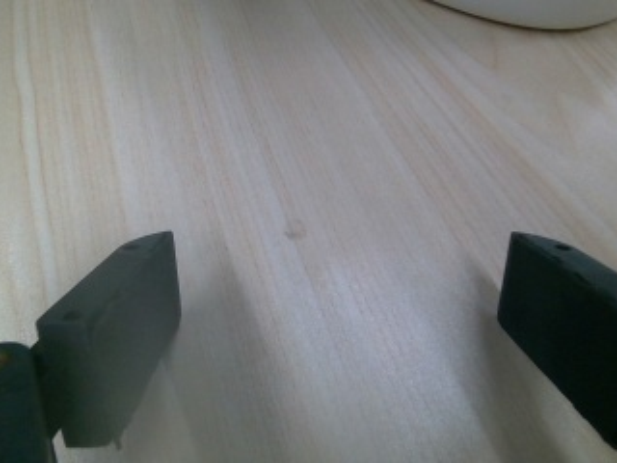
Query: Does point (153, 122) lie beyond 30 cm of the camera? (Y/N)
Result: N.
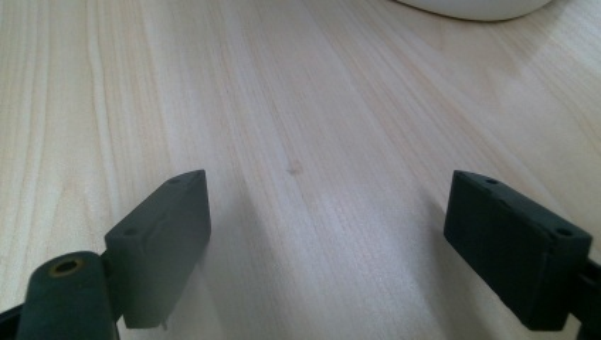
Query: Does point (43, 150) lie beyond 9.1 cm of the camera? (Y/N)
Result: Y.
